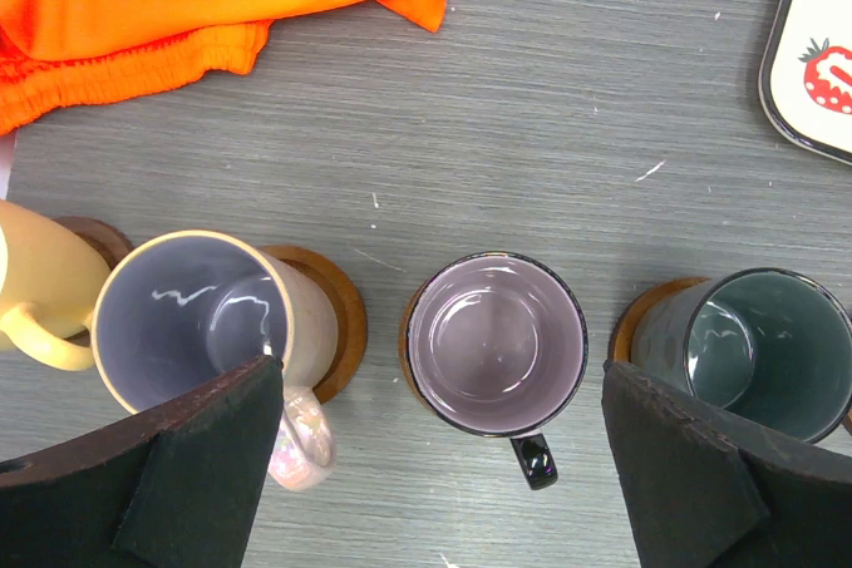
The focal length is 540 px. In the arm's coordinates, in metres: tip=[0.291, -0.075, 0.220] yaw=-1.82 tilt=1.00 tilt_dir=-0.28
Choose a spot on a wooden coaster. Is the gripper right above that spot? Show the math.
Wooden coaster: at (355, 337)
Where the gripper would land: (432, 372)
Gap right in the image ≈ -0.049 m
Gap up in the image ≈ 0.021 m
Image right, in the arm's axes = (cos(yaw), sin(yaw)) = (cos(-1.82), sin(-1.82)) = (-0.247, -0.969)
Image up, in the arm's axes = (-sin(yaw), cos(yaw)) = (0.969, -0.247)
Move = gap right × image right + gap up × image up = -0.049 × (-0.247, -0.969) + 0.021 × (0.969, -0.247) = (0.032, 0.042) m
New position = tip + move = (0.291, -0.075) + (0.032, 0.042) = (0.323, -0.033) m
Distance to move = √(0.032² + 0.042²) = 0.053 m
Lined up (within 0.02 m)? 0.053 ≥ 0.02, so no
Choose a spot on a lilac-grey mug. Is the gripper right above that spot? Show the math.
Lilac-grey mug: at (492, 335)
Where the gripper would land: (432, 372)
Gap right in the image ≈ 0.037 m
Gap up in the image ≈ 0.023 m
Image right, in the arm's axes = (cos(yaw), sin(yaw)) = (cos(-1.82), sin(-1.82)) = (-0.247, -0.969)
Image up, in the arm's axes = (-sin(yaw), cos(yaw)) = (0.969, -0.247)
Move = gap right × image right + gap up × image up = 0.037 × (-0.247, -0.969) + 0.023 × (0.969, -0.247) = (0.013, -0.042) m
New position = tip + move = (0.291, -0.075) + (0.013, -0.042) = (0.304, -0.117) m
Distance to move = √(0.013² + (-0.042)²) = 0.044 m
Lined up (within 0.02 m)? 0.044 ≥ 0.02, so no
